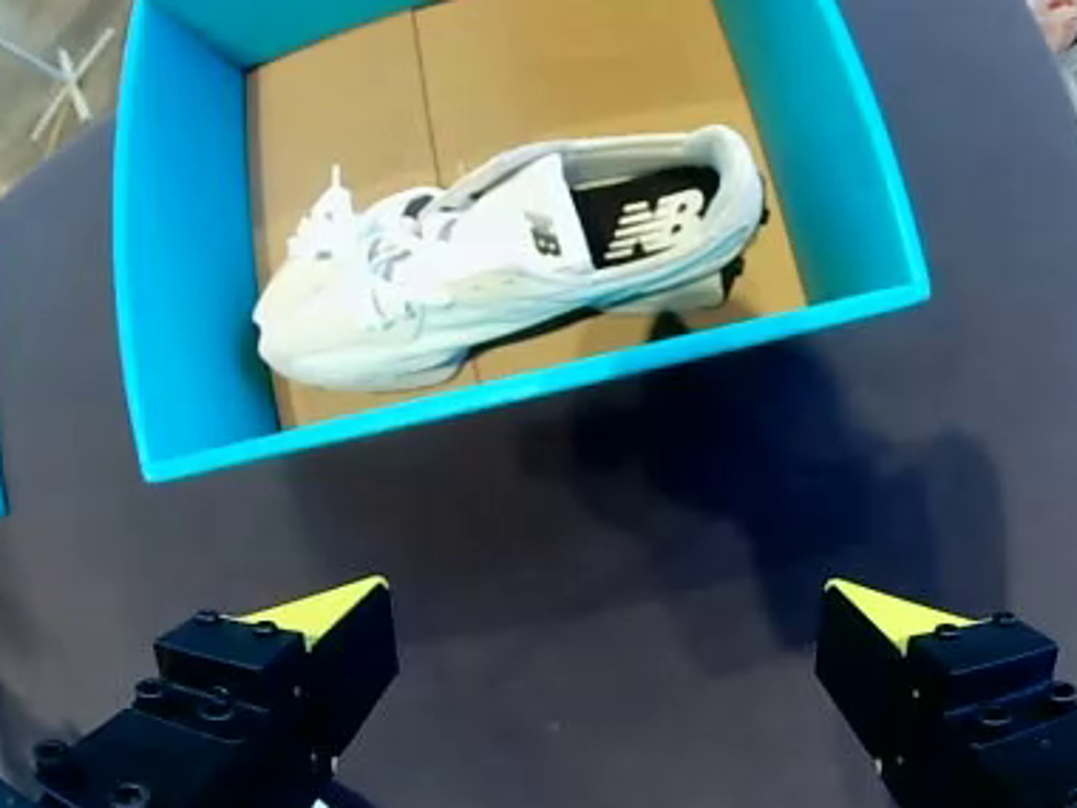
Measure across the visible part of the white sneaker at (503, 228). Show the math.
Real span: about 8.3 cm
Endpoints: (492, 160), (522, 333)
Apparent span = sqrt((522 - 492)^2 + (333 - 160)^2) = 176 px
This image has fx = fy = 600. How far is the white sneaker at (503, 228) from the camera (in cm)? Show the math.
Depth = focal length * real span / apparent span = 600 * 8.3 / 176 = 28.3 cm
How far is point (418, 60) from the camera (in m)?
0.36
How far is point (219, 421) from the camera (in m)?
0.29
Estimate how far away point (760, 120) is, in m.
0.35
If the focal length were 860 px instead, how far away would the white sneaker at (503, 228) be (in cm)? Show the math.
Depth = focal length * real span / apparent span = 860 * 8.3 / 176 = 40.6 cm
